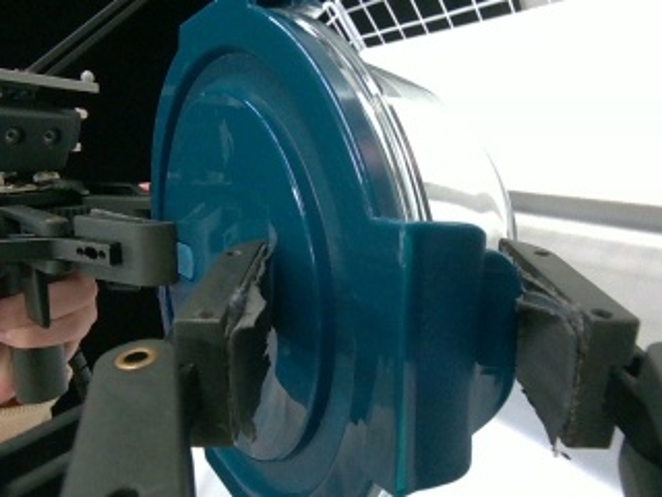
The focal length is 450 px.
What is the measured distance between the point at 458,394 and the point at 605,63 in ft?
1.490

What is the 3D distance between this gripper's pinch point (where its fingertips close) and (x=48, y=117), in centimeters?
19.1

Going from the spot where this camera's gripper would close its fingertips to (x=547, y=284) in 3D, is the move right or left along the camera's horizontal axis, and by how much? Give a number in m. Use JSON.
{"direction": "right", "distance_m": 0.025}

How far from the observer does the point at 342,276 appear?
8.0cm

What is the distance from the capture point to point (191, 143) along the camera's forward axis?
0.150m

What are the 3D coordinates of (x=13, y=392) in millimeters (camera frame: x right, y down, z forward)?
(-152, 69, 218)

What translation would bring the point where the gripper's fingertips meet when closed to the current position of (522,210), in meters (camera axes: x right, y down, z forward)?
(0.174, -0.044, 0.318)

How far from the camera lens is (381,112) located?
0.083 meters

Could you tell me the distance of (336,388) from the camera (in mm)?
87

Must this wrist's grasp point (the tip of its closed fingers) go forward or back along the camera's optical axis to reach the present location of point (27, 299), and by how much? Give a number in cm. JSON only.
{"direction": "forward", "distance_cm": 6.4}

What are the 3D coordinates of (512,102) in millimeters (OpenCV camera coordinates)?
(194, -156, 474)

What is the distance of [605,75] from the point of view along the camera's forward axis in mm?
407

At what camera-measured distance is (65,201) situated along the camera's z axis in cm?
22.0

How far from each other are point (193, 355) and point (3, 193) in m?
0.185

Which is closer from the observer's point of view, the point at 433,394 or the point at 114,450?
the point at 114,450

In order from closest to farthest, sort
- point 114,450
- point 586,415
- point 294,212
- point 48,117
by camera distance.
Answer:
point 114,450, point 586,415, point 294,212, point 48,117

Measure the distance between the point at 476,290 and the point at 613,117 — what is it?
414mm

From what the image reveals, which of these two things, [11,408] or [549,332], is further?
[11,408]

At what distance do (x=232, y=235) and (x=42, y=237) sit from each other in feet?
0.283

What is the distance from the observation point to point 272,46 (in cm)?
9.1

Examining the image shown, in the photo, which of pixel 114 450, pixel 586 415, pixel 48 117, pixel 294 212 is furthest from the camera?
pixel 48 117

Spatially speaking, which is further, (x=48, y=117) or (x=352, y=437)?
(x=48, y=117)

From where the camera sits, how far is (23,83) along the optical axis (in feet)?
0.666

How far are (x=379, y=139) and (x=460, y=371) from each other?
0.138 ft

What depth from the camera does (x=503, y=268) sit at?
0.081 m

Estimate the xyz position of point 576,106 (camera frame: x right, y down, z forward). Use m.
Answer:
(0.236, -0.136, 0.422)

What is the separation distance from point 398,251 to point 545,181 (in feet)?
1.370
